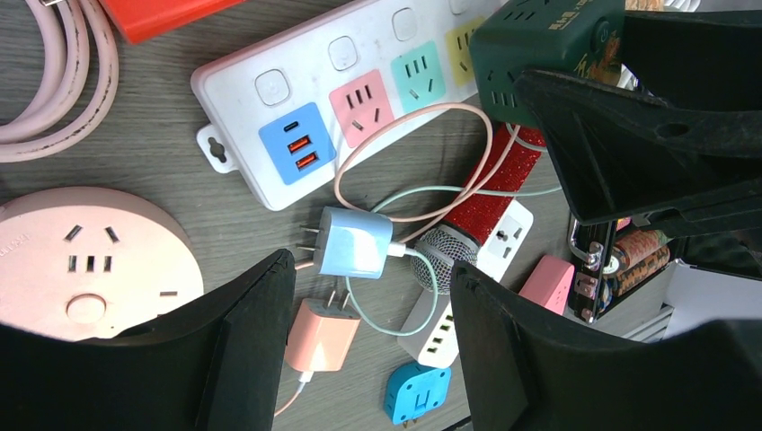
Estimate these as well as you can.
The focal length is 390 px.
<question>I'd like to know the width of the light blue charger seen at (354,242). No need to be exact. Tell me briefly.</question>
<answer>To fit around the light blue charger seen at (354,242), the fingers should spread 5 cm.</answer>
